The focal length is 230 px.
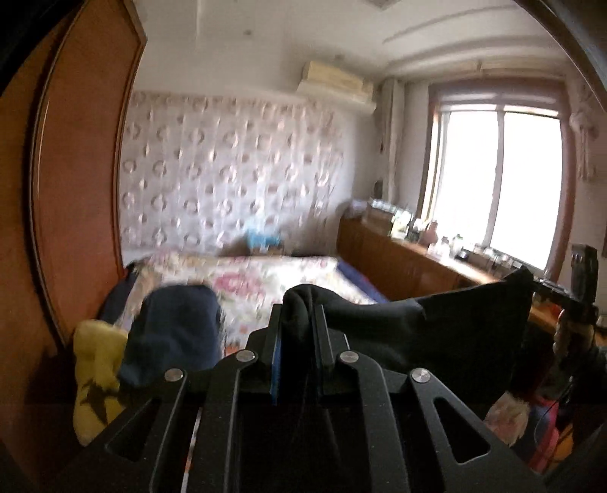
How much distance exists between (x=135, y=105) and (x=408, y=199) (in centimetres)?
266.5

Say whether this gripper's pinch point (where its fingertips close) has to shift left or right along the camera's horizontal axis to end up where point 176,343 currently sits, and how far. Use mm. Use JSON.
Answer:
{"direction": "left", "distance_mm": 184}

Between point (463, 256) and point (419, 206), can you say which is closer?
point (463, 256)

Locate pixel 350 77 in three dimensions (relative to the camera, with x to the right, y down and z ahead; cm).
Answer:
(52.2, -171.4, 172.2)

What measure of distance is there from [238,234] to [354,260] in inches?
44.91

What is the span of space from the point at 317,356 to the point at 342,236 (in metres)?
2.426

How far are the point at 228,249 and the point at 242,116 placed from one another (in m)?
1.230

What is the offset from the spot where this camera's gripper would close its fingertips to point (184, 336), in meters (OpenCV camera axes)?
(-0.179, 0.093, 0.202)

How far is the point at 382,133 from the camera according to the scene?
6.817ft

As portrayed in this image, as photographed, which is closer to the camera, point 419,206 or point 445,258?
point 445,258

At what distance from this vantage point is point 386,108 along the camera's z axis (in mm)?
1899

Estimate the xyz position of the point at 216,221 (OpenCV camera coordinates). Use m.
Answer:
(-0.712, -0.315, 2.016)

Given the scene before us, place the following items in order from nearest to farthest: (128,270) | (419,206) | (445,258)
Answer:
1. (128,270)
2. (445,258)
3. (419,206)

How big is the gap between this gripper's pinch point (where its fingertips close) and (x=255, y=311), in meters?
0.915

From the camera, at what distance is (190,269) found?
1.251 meters

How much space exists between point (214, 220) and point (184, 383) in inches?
82.35

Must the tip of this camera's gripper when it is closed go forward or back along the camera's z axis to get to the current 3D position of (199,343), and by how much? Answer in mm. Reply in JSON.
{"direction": "forward", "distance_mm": 201}

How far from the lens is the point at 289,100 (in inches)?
71.11

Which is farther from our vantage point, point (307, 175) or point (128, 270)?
point (307, 175)

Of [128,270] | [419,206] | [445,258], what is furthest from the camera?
[419,206]

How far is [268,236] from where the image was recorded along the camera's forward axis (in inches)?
86.44

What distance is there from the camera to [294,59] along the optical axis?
5.392 ft

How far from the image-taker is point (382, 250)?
1.909 m

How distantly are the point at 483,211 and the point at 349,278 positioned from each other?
1242 millimetres

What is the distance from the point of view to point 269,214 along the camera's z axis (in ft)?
7.155

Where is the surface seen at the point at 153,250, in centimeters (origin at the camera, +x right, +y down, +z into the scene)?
(-130.6, -6.0, 187.6)

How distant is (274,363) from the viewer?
0.078 m
